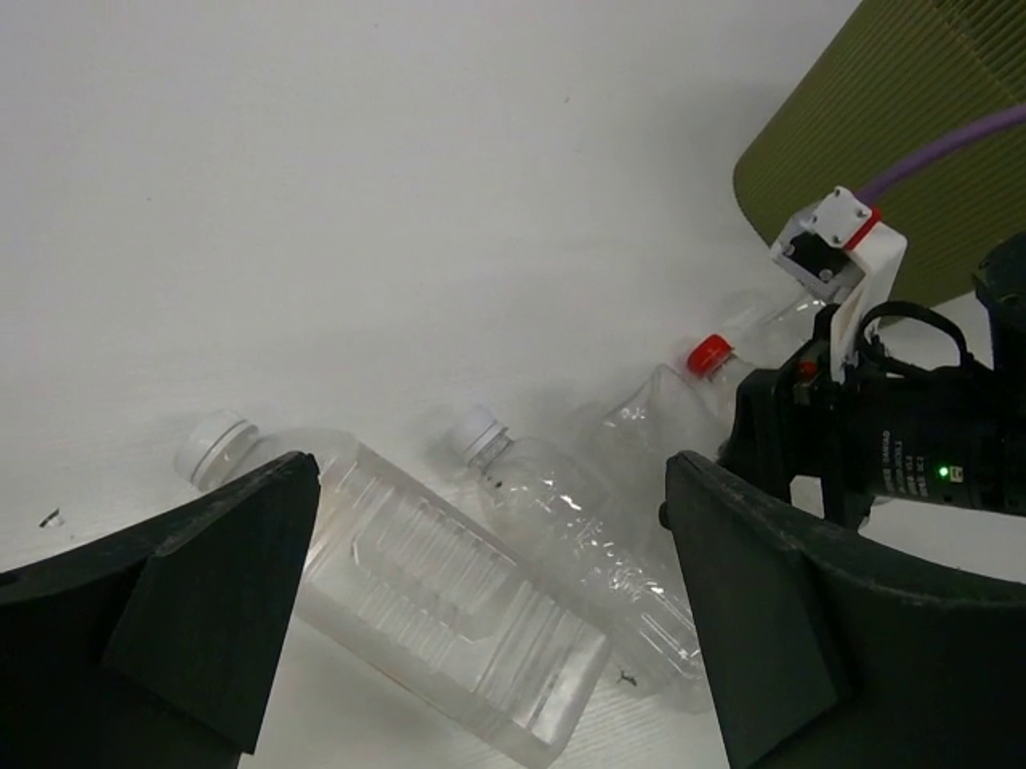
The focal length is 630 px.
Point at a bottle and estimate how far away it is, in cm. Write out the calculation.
Pixel: (407, 583)
Endpoints: (192, 434), (584, 704)
Apparent size = √((584 - 192)² + (704 - 434)²) = 476 px
True size ≈ 22.4 cm
Depth = focal length · true size / apparent size = 630 · 22.4 / 476 = 29.6 cm
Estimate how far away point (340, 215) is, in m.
0.42
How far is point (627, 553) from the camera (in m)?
0.40
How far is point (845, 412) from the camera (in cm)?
27.9
